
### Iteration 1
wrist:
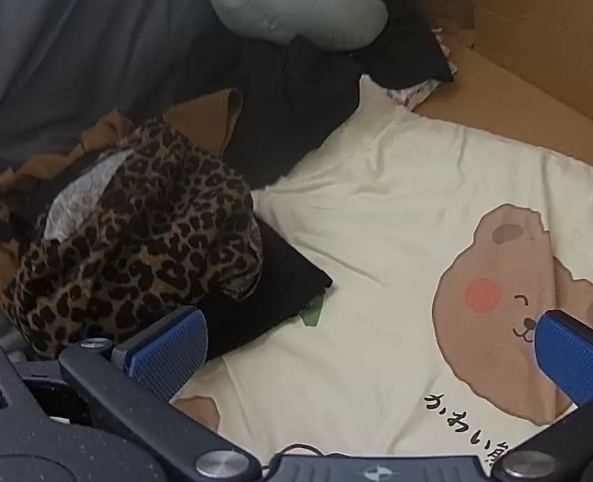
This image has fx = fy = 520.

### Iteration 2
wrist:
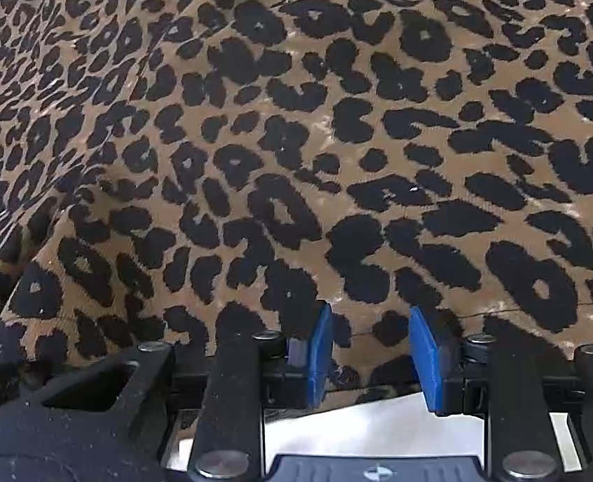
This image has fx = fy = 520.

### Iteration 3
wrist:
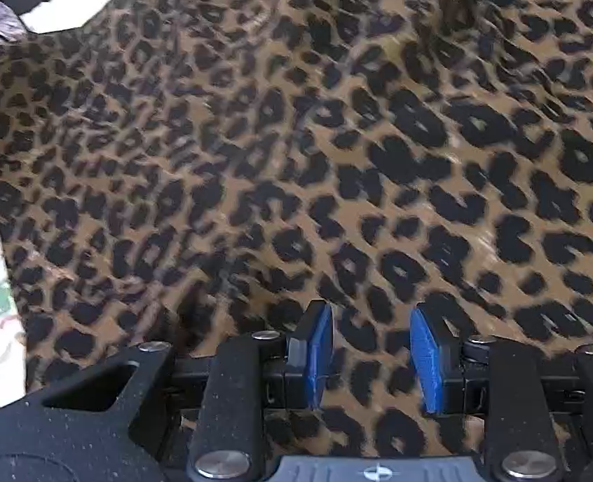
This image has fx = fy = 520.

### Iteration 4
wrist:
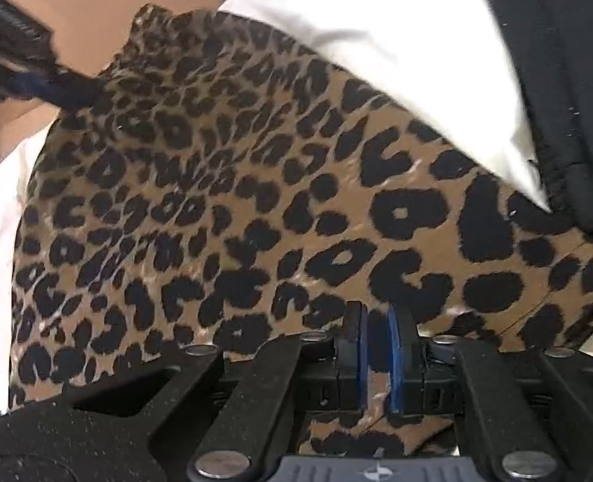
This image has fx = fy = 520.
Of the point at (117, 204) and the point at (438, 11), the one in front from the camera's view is the point at (438, 11).
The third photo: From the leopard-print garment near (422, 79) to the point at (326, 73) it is 5.7 cm.
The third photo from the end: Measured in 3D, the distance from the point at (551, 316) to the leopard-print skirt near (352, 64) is 13.4 cm.
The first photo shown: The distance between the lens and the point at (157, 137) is 62.9 cm.
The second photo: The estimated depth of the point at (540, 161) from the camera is 18.5 cm.
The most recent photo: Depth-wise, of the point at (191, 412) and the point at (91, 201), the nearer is the point at (191, 412).
